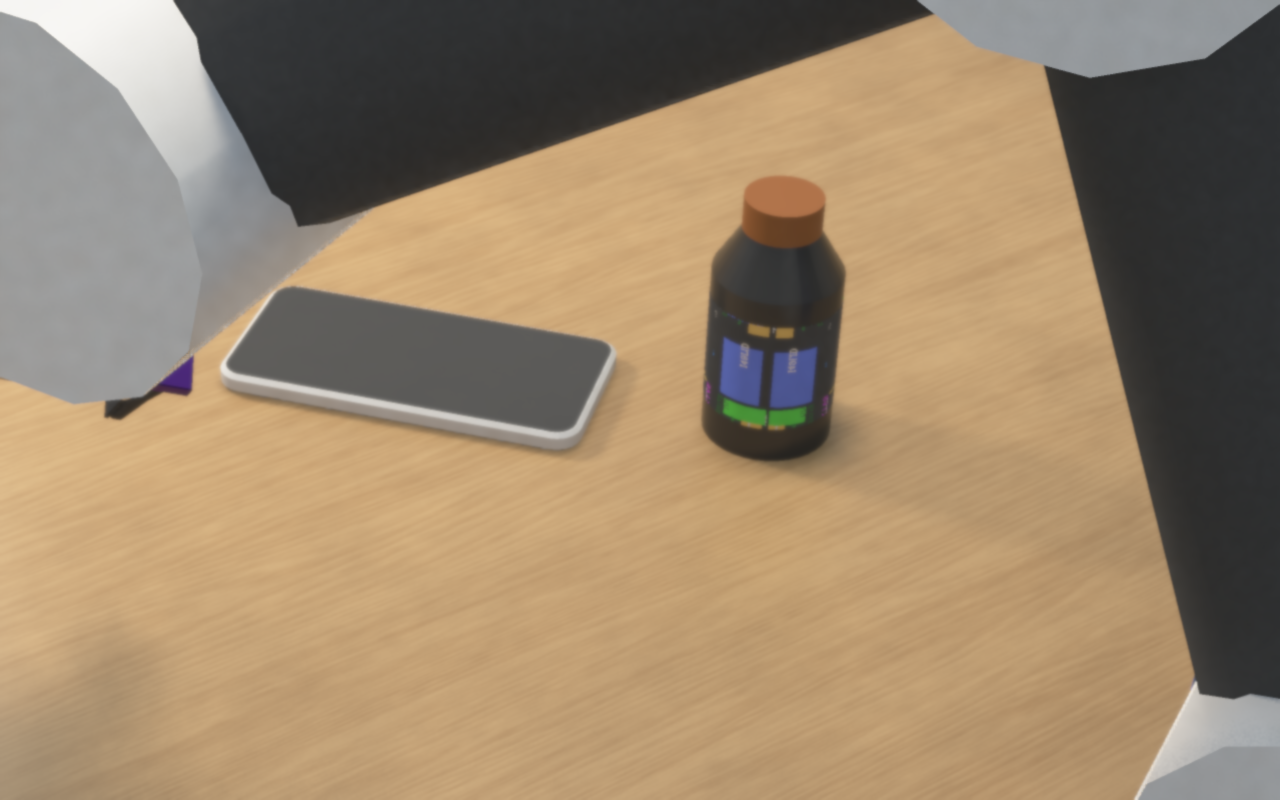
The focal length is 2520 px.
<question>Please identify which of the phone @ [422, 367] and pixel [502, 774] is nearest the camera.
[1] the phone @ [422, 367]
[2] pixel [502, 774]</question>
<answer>[2] pixel [502, 774]</answer>
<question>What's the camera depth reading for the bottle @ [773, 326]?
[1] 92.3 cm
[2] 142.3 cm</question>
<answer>[1] 92.3 cm</answer>
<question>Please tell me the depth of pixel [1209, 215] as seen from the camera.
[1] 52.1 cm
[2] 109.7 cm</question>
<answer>[1] 52.1 cm</answer>
